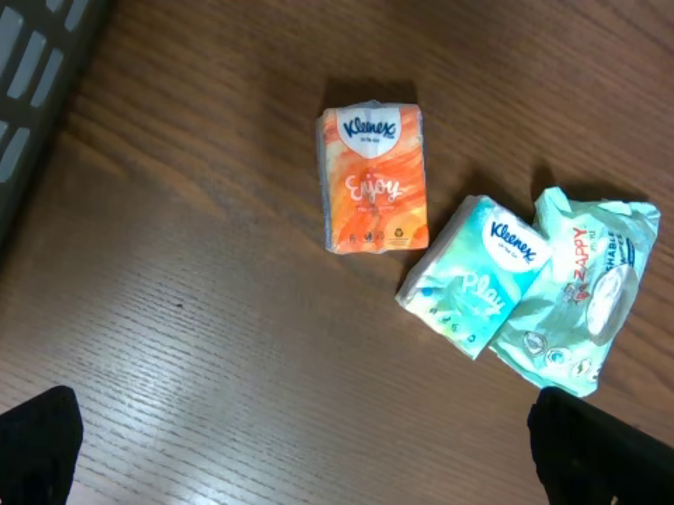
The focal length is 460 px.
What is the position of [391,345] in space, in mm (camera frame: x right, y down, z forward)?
(31, 55, 274)

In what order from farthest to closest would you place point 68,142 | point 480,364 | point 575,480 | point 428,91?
point 480,364
point 428,91
point 68,142
point 575,480

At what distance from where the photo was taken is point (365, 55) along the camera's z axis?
0.838ft

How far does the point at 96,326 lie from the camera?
0.805 feet

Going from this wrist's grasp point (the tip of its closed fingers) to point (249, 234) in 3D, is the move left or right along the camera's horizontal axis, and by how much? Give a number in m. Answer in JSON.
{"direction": "left", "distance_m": 0.041}

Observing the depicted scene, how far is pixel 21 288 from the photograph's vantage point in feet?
0.777

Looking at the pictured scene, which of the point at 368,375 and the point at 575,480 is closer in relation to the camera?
the point at 575,480

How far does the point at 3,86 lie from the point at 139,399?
176 mm

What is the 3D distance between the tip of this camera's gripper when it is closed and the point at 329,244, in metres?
0.153

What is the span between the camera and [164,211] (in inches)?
9.67

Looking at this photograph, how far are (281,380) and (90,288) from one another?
0.395ft

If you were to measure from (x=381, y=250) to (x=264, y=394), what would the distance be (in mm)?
110

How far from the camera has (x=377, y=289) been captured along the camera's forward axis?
269 mm

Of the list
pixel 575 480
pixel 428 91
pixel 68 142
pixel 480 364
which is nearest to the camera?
pixel 575 480

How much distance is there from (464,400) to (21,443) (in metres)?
0.256

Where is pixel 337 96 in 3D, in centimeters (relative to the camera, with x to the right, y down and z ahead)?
(0.0, -8.7, 25.5)

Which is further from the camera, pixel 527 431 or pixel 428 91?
pixel 527 431

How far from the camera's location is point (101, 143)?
9.32 inches

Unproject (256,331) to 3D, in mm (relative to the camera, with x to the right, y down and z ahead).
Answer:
(-47, 46, 260)

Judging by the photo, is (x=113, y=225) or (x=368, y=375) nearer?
(x=113, y=225)

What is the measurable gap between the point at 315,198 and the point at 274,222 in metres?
0.027

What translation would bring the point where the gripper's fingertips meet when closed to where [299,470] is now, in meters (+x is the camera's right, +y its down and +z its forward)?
(-0.014, 0.098, 0.178)

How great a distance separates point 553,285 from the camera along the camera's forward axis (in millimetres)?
250

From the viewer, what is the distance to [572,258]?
0.253m

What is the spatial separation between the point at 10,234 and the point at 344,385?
0.676ft

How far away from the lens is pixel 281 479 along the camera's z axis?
0.890ft

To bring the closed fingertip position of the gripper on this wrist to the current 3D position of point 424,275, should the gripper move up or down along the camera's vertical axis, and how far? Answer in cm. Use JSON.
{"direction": "up", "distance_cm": 2.2}
